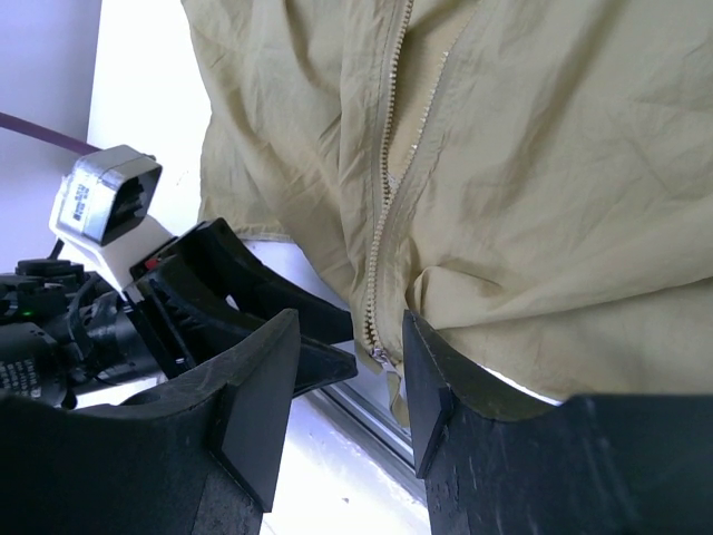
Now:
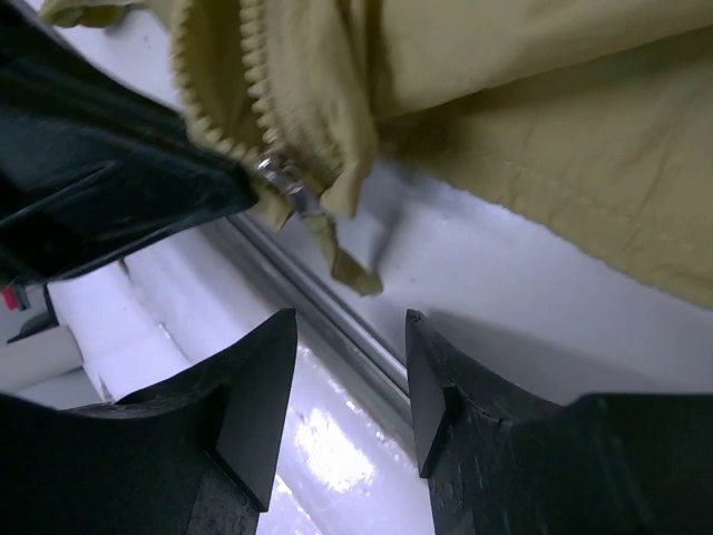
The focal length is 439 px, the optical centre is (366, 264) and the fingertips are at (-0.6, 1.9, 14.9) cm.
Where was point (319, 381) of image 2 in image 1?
[368, 473]
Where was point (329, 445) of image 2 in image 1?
[367, 515]
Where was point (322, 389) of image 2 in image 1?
[370, 478]
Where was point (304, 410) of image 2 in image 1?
[350, 495]
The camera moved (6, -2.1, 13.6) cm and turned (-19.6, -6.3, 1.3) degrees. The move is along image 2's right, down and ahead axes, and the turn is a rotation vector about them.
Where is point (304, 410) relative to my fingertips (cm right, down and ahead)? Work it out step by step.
Same point in image 1: (350, 495)
Lens distortion: small
With the camera's turn undone = (350, 495) rotated by (19.6, 6.3, -1.3) degrees = (401, 327)
Parallax in x = 401 - 304 = 97 px
Pixels from centre = 401 - 366 = 35 px
Depth = (focal length × move right - pixels from centre × move ahead) / parallax = (439 × 6 - 35 × 13.6) / 97 = (2634 - 476) / 97 = 2158 / 97 = 22.2 cm
Right of the camera = (x - centre x) × depth / focal length = (304 - 366) × 22.2 / 439 = -3.1 cm
Down from the camera = (y - centre y) × depth / focal length = (410 - 264) × 22.2 / 439 = 7.4 cm
From the fingertips = (right, down, depth) - fingertips = (-3.1, 7.4, 22.2) - (-0.6, 1.9, 14.9) = (-2.5, 5.5, 7.3) cm
Between the fingers? no
